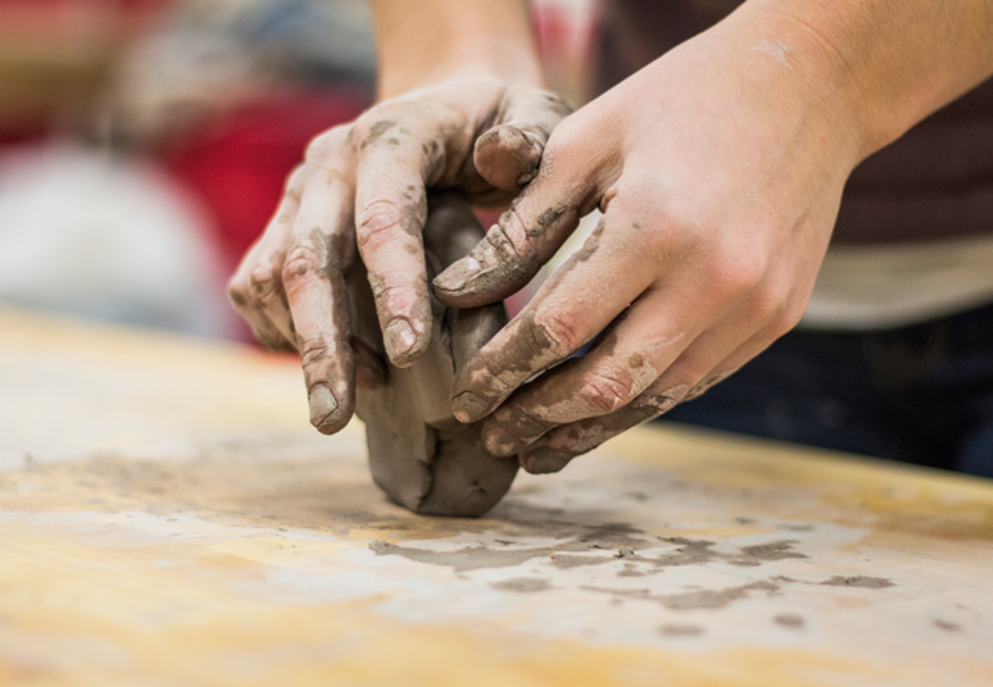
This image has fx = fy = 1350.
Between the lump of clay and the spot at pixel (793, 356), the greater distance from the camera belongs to the spot at pixel (793, 356).
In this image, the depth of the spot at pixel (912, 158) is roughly 62.8 cm.
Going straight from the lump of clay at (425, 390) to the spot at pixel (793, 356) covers 26.6 cm.
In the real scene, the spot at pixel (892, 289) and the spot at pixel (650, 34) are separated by 17.6 cm, point to point.
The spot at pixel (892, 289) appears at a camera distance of 65.4 cm.
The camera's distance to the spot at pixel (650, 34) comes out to 68.3 cm.
